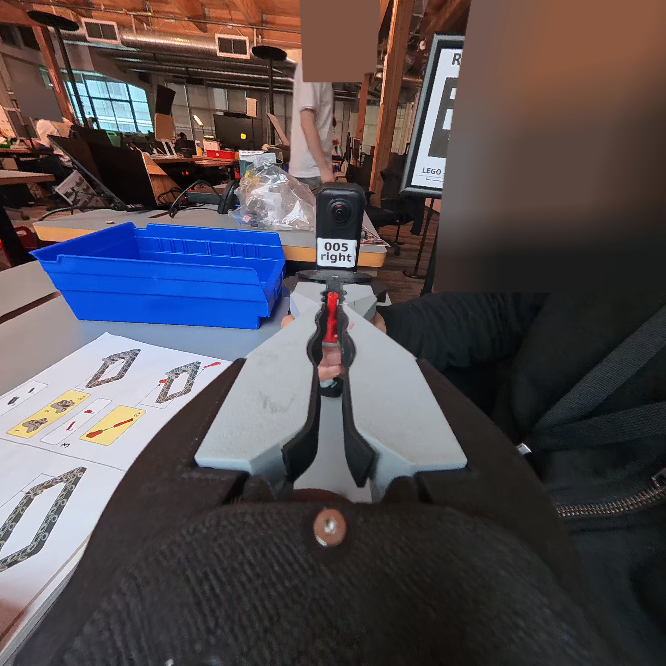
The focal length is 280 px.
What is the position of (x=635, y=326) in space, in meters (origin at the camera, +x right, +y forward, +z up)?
(0.206, 0.190, 0.004)

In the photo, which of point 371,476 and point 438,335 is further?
point 438,335

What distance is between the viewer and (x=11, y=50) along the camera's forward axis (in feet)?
15.795

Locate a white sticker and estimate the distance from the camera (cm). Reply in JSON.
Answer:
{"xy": [335, 252], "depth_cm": 28.5}

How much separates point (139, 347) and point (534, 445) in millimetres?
430

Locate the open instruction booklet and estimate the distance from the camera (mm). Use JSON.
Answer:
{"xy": [90, 414], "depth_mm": 266}

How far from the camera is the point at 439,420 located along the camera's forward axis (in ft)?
0.244

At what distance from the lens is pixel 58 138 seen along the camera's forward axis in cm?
66.6

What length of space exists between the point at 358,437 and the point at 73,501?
251 mm

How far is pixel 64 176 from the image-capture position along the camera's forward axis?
12.160 feet

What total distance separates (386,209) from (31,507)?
3.400 meters

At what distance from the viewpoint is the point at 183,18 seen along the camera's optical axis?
489.3 cm

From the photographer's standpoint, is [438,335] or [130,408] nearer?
[130,408]

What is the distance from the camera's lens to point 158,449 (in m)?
0.067

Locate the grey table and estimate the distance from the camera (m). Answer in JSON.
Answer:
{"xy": [21, 288], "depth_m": 0.483}

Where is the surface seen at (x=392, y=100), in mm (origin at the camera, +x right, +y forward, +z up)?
(645, 3048, 2537)

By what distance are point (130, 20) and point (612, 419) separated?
8.051 meters

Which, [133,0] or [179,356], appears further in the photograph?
[133,0]

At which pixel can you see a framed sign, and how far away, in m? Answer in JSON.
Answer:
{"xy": [436, 115], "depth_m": 0.636}

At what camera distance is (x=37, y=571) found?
0.546 feet

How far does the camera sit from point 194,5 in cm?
481.5
